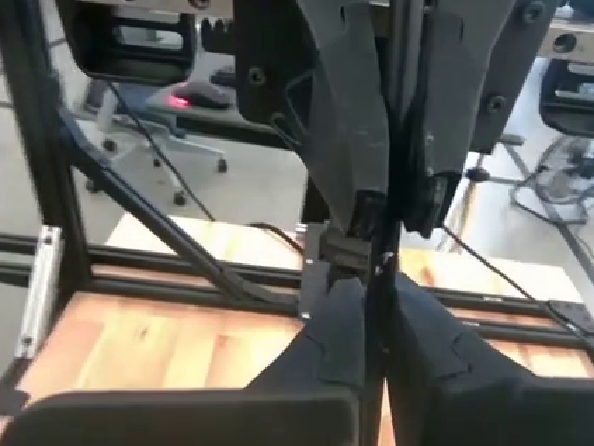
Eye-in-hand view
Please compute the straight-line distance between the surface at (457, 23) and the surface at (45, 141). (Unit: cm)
50.5 centimeters
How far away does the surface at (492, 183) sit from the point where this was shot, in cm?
270.8 centimeters
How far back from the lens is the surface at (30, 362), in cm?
53.3 centimeters
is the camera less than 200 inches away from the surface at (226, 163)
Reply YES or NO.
YES
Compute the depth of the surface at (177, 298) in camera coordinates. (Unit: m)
0.623 meters
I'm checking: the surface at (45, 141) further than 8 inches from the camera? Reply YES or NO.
YES
